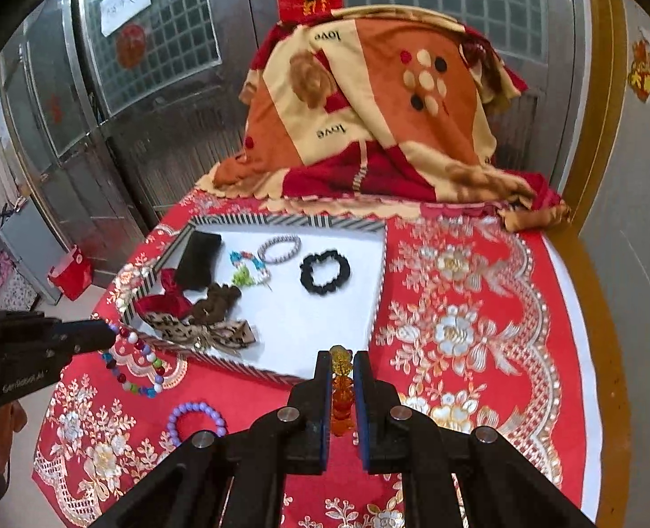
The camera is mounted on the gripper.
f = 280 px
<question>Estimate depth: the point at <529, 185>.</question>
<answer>40.2 cm</answer>
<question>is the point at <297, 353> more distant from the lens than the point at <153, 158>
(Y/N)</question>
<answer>N</answer>
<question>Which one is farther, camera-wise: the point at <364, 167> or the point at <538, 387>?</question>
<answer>The point at <364, 167></answer>
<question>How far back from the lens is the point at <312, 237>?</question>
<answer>40.8 cm</answer>
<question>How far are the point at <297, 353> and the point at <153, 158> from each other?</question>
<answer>105.3 cm</answer>
